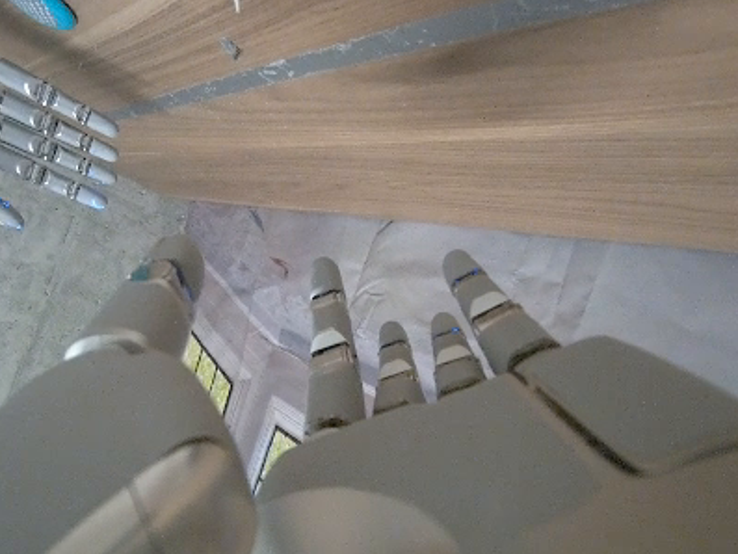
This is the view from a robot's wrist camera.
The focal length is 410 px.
is pixel (x=465, y=58) nearer to camera compared to pixel (x=190, y=101)
Reply YES or NO. YES
Q: distance between pixel (x=540, y=290) and pixel (x=224, y=19)? [cm] Number only. 35.0
How far from the camera would you say pixel (x=540, y=290) is? [cm] Number only. 43.0
Let me know how far beyond pixel (x=517, y=47) pixel (x=224, y=19) sits along the viewing direction. [cm] Number only. 4.7
How far away does pixel (x=575, y=222) sit from the point where this was shot? [cm] Number only. 39.8
how far away is pixel (x=337, y=145) from the camera in this shot
[cm] Number only. 40.0
How distant is pixel (x=190, y=101) from pixel (x=465, y=58)? [cm] Number only. 28.2
